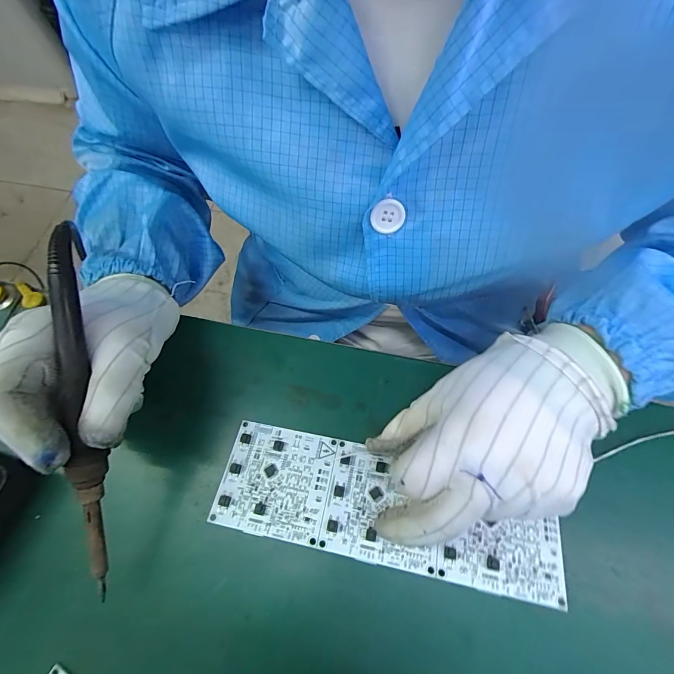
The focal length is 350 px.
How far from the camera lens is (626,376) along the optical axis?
18.9cm

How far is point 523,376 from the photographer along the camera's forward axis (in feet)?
0.62

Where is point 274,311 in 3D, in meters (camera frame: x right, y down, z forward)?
(-0.074, -0.030, 0.413)

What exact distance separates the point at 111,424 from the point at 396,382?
17.9 cm

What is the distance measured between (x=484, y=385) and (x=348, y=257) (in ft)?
0.38

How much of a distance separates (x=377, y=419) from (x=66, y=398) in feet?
0.60

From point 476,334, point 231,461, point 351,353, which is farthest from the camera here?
point 476,334

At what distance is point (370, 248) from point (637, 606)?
25.6cm

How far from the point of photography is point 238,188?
9.24 inches

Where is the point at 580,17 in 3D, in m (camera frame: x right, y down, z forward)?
(0.094, -0.123, 0.136)

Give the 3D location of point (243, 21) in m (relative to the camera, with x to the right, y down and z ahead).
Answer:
(-0.047, -0.157, 0.176)

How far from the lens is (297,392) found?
0.26m

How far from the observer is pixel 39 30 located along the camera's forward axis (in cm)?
145.7

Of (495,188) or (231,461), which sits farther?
(231,461)

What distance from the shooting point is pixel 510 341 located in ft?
0.71

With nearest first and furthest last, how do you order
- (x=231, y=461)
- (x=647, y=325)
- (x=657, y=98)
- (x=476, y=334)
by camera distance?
(x=657, y=98) → (x=647, y=325) → (x=231, y=461) → (x=476, y=334)

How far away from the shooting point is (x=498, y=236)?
196 mm

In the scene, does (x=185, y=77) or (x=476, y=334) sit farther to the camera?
(x=476, y=334)

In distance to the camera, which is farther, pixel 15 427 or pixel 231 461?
pixel 231 461

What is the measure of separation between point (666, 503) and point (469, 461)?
16.0 centimetres

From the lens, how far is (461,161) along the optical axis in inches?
7.06

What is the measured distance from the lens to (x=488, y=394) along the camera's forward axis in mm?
185

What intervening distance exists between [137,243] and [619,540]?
37.6cm
